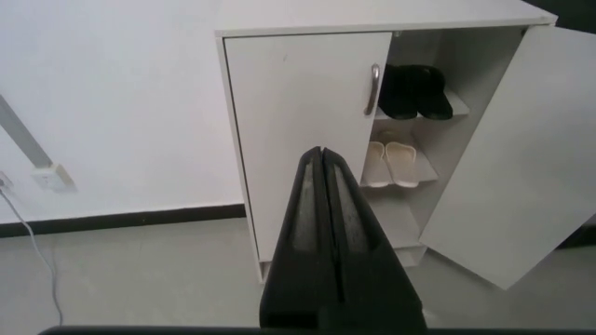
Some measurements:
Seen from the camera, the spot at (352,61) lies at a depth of 48 centimetres.
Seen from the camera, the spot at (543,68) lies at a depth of 52 centimetres.
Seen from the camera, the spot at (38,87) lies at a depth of 75 centimetres.
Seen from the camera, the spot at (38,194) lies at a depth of 98 centimetres.
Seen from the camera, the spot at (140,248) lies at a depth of 108 centimetres.
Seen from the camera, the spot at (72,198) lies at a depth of 102 centimetres.
